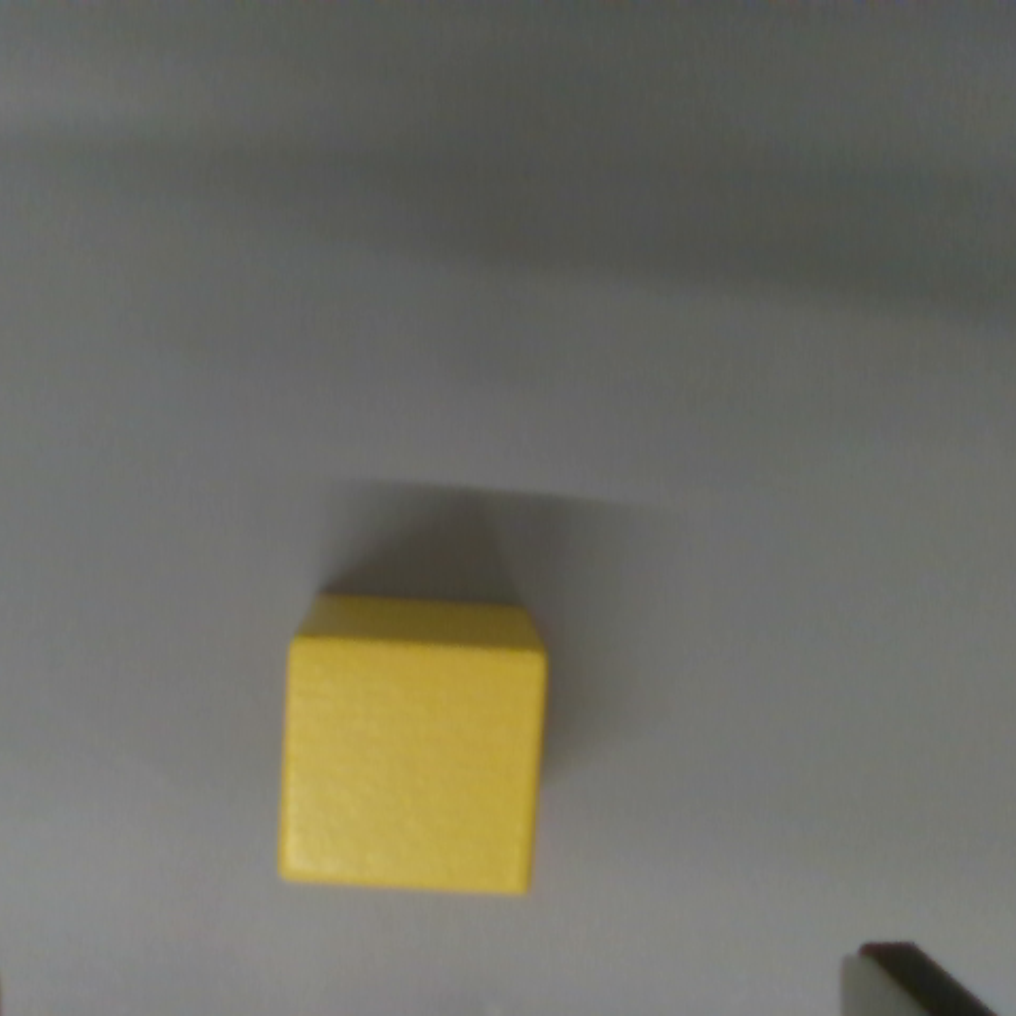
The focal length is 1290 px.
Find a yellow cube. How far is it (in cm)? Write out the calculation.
Position in the image: (413, 697)
Opposite edges: (404, 888), (421, 602)
Apparent size = sqrt((421 - 404)^2 + (888 - 602)^2) = 287 px
Physical size: about 5.2 cm
Distance = focal length * physical size / apparent size = 1290 * 5.2 / 287 = 23.4 cm
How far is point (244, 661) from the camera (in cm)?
25.8
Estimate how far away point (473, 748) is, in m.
0.218
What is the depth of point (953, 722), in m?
0.260
